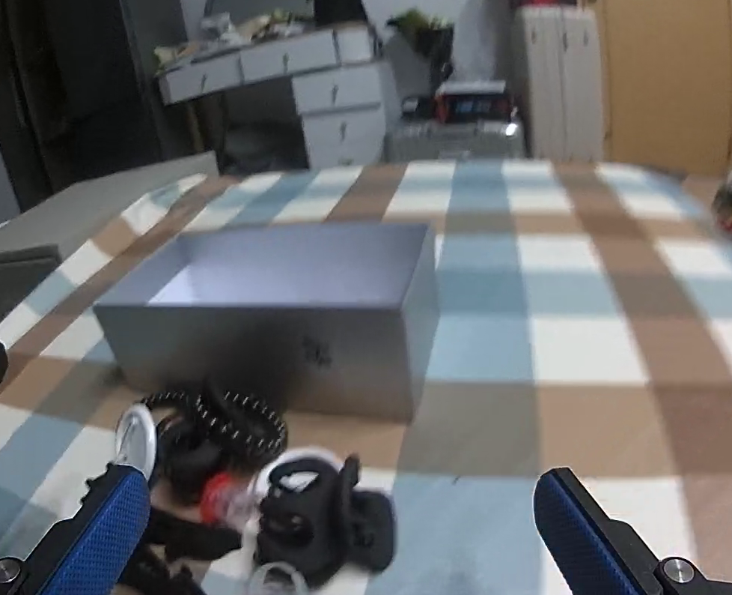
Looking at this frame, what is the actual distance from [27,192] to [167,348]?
2.91 m

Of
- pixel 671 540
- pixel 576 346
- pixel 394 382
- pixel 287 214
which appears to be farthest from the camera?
pixel 287 214

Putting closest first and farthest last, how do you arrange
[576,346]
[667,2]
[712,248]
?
[576,346] < [712,248] < [667,2]

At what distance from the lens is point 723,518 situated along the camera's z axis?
0.13 m

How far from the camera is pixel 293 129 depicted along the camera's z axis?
204.2cm

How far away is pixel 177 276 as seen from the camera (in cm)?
31.0

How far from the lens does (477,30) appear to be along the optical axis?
70.69 inches

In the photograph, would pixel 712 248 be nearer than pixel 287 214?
Yes

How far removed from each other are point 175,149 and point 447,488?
2.17 meters

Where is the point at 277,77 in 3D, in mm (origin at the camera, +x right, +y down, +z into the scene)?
(-339, -875, 1659)

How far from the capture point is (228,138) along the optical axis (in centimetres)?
201.0

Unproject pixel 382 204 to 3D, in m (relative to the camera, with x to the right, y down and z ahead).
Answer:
(0.019, -0.100, 0.493)

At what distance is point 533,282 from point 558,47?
57.26 inches

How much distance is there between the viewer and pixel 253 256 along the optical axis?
0.995ft

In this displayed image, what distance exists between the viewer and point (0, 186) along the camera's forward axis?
223.2 centimetres

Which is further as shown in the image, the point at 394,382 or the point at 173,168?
the point at 173,168

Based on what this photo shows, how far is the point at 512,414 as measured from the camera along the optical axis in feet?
0.69

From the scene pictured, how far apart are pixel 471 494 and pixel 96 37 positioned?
2.32 meters

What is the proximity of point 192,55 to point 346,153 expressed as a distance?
83.2 cm

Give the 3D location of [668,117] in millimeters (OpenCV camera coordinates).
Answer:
(1446, -891, 1749)

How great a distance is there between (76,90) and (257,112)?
94.4cm

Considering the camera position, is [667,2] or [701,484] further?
[667,2]

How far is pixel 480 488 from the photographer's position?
6.91 inches
